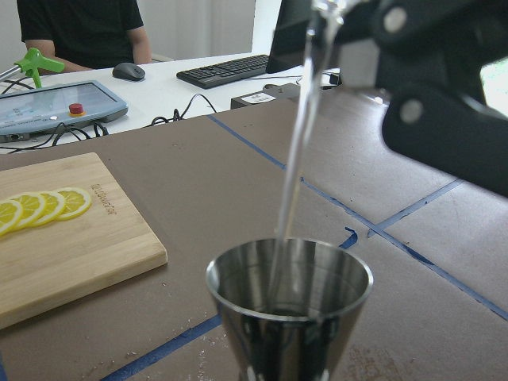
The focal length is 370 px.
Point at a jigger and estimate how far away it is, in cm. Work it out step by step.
Pixel: (294, 341)
Edge pixels: (217, 309), (360, 309)
Span in the image = 360 - 217 = 143 px
Actual span ≈ 5.3 cm
Distance from the camera = focal length * actual span / span in the image = 370 * 5.3 / 143 = 13.7 cm
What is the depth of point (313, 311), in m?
0.17
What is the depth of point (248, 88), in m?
1.17
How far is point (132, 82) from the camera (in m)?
1.12
